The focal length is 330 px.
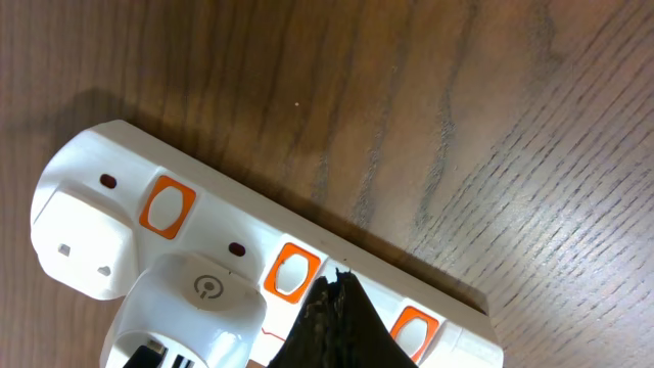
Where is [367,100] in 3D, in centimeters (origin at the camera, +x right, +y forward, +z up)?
(1.6, 12.2, 3.0)

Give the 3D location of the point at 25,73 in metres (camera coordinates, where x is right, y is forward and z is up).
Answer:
(-0.126, 0.139, 0.046)

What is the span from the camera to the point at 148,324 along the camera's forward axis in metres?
0.099

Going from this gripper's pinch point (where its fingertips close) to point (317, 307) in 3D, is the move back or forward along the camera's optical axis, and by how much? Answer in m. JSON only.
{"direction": "back", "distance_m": 0.022}

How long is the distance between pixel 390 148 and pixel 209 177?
0.072 metres

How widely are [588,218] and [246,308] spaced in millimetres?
131

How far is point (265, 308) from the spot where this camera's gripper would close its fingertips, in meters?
0.030

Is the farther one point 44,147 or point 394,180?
point 44,147

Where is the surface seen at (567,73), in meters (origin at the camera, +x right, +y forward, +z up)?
(0.081, 0.109, 0.036)

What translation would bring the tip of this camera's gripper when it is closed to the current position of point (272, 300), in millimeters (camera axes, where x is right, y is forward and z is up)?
(-20, 36, -12)

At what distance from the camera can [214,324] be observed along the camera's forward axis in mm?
101

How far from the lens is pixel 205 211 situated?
12.6 cm

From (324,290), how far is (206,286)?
0.149 feet

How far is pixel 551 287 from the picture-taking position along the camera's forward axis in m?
0.140

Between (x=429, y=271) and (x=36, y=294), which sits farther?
(x=36, y=294)

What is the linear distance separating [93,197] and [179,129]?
1.61 inches

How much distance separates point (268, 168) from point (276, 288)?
0.048m

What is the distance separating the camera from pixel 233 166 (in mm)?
140

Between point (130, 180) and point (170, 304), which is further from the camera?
point (130, 180)

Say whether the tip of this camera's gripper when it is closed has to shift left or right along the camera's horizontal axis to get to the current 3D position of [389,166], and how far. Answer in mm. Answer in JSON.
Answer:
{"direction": "right", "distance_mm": 26}

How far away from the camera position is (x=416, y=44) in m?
0.112

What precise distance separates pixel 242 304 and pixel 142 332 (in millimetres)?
30

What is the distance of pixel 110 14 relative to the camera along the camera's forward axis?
124mm

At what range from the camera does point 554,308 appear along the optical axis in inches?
5.65

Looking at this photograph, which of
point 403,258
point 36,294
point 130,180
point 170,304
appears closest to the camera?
point 170,304

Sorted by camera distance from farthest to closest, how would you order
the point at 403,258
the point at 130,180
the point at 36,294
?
1. the point at 36,294
2. the point at 403,258
3. the point at 130,180

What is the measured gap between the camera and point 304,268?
5.05 inches
